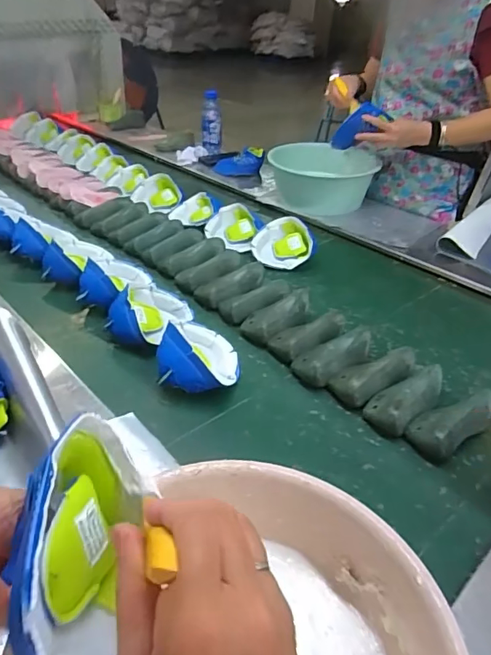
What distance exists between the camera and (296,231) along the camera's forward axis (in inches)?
46.41

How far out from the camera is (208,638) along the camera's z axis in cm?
17.9

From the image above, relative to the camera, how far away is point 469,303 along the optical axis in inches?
41.62

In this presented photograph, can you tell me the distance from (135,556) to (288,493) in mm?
266

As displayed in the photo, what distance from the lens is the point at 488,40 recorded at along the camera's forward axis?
1162 millimetres

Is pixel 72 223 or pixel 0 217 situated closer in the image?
pixel 0 217

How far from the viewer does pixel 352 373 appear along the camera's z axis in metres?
0.81

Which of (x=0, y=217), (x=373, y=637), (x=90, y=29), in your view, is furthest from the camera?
(x=90, y=29)

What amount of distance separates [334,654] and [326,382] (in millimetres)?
417

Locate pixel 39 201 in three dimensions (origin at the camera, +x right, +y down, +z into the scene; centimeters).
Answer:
(-60.5, -36.8, 141.6)

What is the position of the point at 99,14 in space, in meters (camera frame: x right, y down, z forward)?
(-0.607, -1.300, 1.992)

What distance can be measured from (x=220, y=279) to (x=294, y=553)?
0.61 meters

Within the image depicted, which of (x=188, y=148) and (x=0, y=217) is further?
(x=188, y=148)

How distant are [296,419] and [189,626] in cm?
57.6

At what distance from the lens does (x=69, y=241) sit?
3.583 ft

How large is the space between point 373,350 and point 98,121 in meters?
1.74

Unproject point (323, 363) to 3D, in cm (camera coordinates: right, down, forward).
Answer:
(12.5, 5.7, 79.6)

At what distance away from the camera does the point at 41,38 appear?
6.161 ft

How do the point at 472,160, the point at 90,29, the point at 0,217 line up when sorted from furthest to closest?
the point at 90,29
the point at 472,160
the point at 0,217

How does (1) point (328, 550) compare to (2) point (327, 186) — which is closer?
(1) point (328, 550)

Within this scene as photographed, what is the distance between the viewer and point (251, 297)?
95.7 cm

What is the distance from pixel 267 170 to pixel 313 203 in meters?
0.34

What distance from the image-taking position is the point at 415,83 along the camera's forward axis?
50.66 inches
